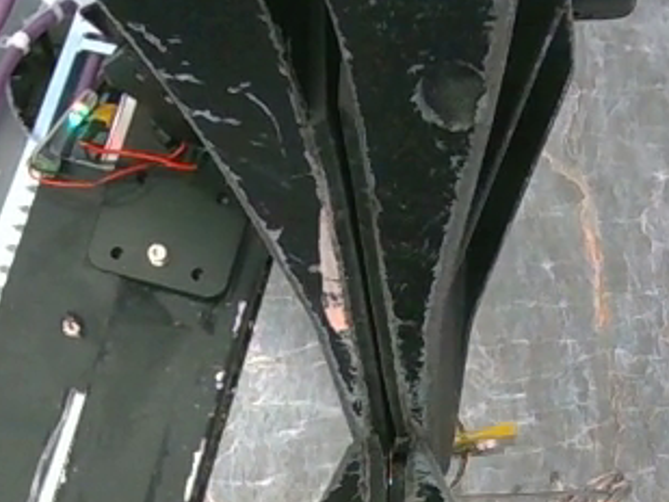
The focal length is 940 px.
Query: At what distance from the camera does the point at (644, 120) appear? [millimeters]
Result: roughly 491 millimeters
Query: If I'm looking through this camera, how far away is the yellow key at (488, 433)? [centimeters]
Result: roughly 43.9 centimeters
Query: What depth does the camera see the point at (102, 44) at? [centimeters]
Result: roughly 50.3 centimeters
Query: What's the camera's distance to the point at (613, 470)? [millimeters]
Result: roughly 435 millimeters
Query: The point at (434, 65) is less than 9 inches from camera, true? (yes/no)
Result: yes
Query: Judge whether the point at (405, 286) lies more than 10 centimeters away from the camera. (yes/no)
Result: yes
